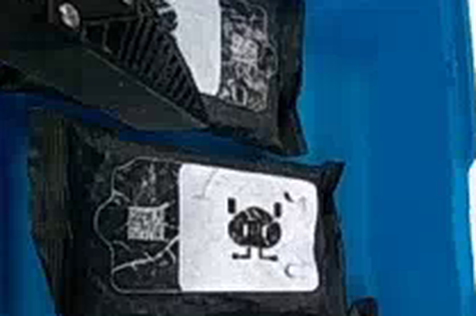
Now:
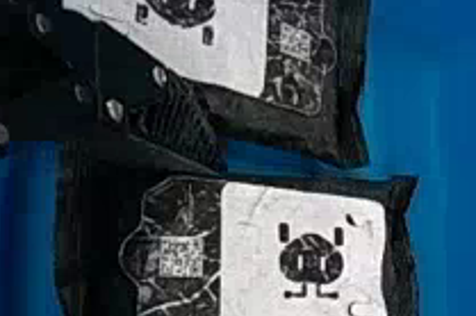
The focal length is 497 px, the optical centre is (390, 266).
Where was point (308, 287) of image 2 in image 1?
[252, 250]
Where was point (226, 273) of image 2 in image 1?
[184, 238]
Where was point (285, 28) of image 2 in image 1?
[236, 38]
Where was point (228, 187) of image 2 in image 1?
[185, 167]
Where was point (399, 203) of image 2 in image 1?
[329, 184]
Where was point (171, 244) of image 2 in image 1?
[138, 213]
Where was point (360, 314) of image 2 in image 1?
[296, 274]
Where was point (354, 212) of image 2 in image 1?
[291, 190]
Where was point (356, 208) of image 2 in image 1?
[293, 186]
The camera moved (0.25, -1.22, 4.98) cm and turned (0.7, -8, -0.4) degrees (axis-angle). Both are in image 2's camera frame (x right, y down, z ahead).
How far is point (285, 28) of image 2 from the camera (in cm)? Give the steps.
In image 1: (236, 38)
Lens distortion: small
Corrected for the turn = (236, 38) rotated by (-0.7, 8, 0.4) degrees = (311, 52)
Shift in x = 311 - 285 = 26 px
Pixels from centre = 311 - 390 = -79 px
Depth = (focal length * move right - pixels from centre * move ahead) / shift = (497 * 0.25 - (-79) * 4.98) / 26 = (124.25 - (-393.42)) / 26 = 517.67 / 26 = 19.9 cm
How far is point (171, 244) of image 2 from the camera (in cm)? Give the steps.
In image 1: (138, 213)
Lens distortion: small
Corrected for the turn = (138, 213) rotated by (-0.7, 8, 0.4) degrees = (221, 221)
Shift in x = 221 - 171 = 50 px
Pixels from centre = 221 - 390 = -169 px
Depth = (focal length * move right - pixels from centre * move ahead) / shift = (497 * 0.25 - (-169) * 4.98) / 50 = (124.25 - (-841.62)) / 50 = 965.87 / 50 = 19.3 cm
